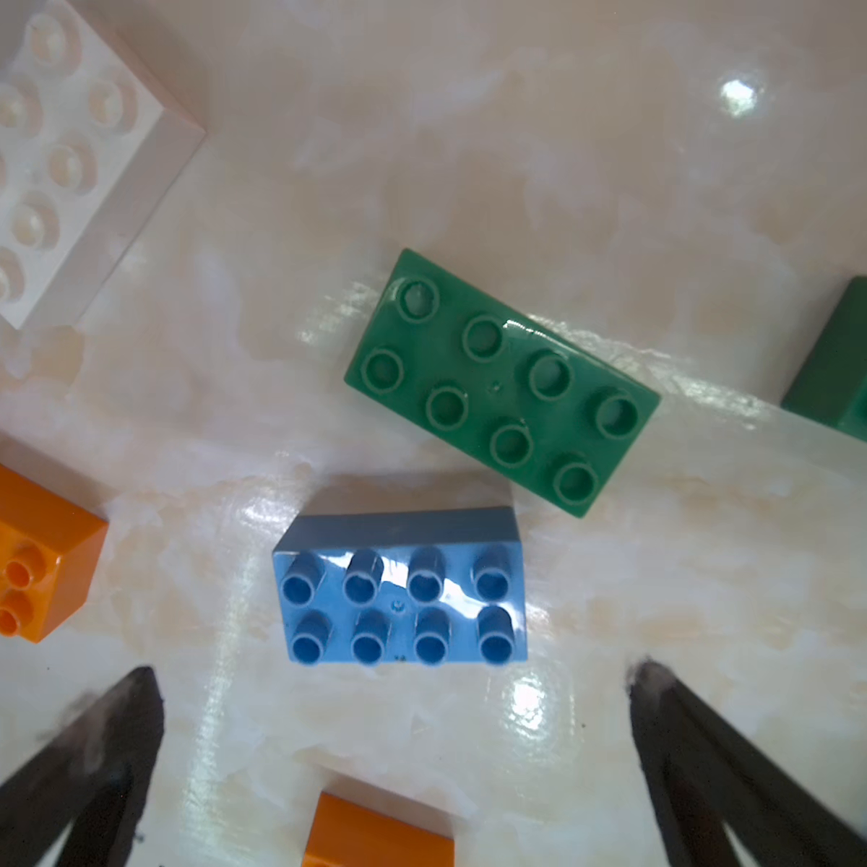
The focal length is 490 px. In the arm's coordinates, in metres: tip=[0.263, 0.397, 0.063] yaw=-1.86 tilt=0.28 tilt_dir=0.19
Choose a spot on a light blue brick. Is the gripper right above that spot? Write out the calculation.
Light blue brick: pixel (399, 592)
Spot straight below the gripper: (407, 610)
Error right in the picture ≈ -0.001 m
Error up in the picture ≈ 0.005 m
Picture right, in the arm's axes = (cos(yaw), sin(yaw)) = (cos(-1.86), sin(-1.86)) = (-0.285, -0.958)
Picture up, in the arm's axes = (-sin(yaw), cos(yaw)) = (0.958, -0.285)
Move = error right × picture right + error up × picture up = -0.001 × (-0.285, -0.958) + 0.005 × (0.958, -0.285) = (0.005, 0.000) m
Target = tip + move = (0.263, 0.397) + (0.005, 0.000) = (0.268, 0.397) m
Distance to move = √(0.005² + 0.000²) = 0.005 m
Lined up (within 0.02 m)? 0.005 < 0.02, so yes
